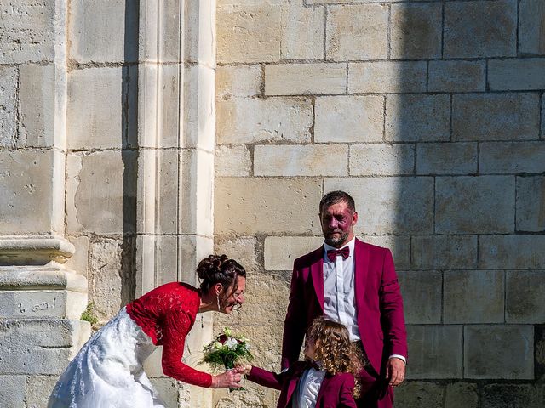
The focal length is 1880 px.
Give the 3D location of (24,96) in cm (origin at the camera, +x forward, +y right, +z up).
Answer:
(1156, -153, 66)

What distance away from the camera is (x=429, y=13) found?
38.0ft

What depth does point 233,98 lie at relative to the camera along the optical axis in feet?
39.0

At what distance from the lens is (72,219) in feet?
38.2

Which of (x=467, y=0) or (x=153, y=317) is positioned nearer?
(x=153, y=317)

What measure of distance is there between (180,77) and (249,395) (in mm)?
2005

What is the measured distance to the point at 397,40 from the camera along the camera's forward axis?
1160cm

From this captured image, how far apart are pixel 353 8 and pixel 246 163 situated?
1176 mm

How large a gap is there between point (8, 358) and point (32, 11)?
7.14 feet

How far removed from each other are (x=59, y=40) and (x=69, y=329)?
185cm

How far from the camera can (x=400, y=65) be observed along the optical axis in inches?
456

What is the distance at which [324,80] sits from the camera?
1170 centimetres

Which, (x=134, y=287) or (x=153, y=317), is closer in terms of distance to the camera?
(x=153, y=317)

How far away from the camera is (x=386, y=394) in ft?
30.2

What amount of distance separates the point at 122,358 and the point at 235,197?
3.09 meters

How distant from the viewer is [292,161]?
11.7 metres

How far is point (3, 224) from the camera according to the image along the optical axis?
37.6 ft

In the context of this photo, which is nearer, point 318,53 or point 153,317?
point 153,317

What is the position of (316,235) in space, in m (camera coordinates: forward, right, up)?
(11.59, 0.27, -0.20)

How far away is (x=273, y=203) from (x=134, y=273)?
977mm

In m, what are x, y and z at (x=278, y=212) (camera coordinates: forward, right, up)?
(11.67, 0.04, -0.05)
